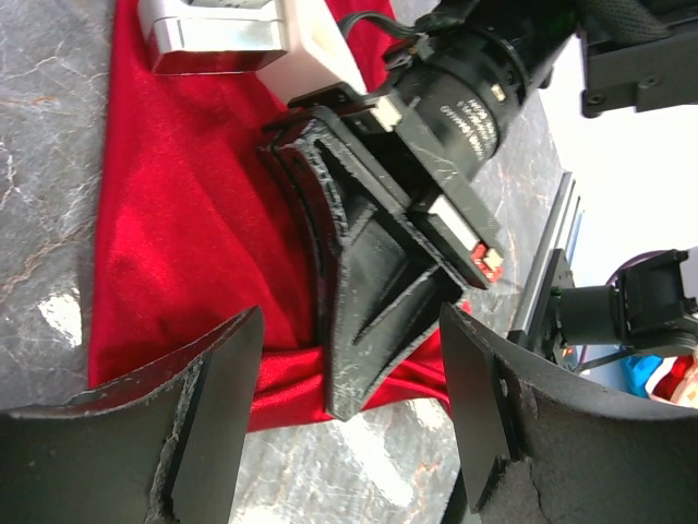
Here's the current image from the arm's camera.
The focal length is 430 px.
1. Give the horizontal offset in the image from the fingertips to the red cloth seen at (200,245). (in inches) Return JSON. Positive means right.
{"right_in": -2.2}
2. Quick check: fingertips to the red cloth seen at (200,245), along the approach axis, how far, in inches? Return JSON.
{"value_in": 1.1}
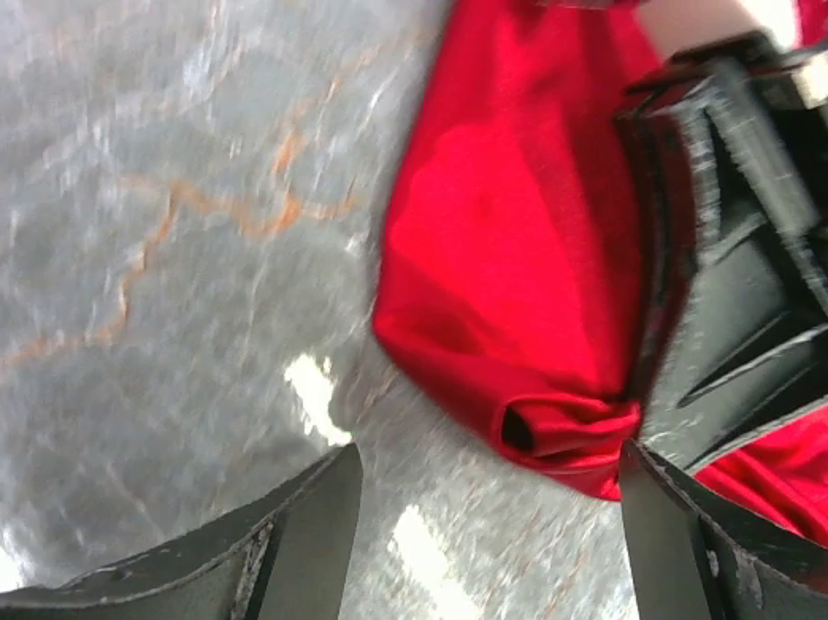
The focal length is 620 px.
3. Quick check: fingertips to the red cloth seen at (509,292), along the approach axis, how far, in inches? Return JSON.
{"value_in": 2.4}
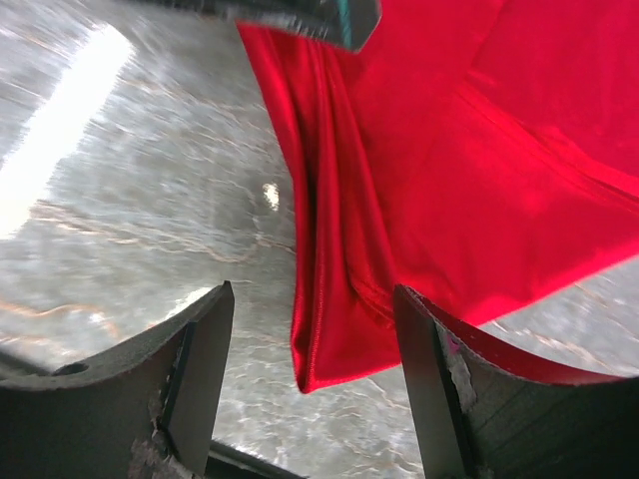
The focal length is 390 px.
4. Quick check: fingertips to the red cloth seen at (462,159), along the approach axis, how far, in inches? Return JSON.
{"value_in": 2.7}
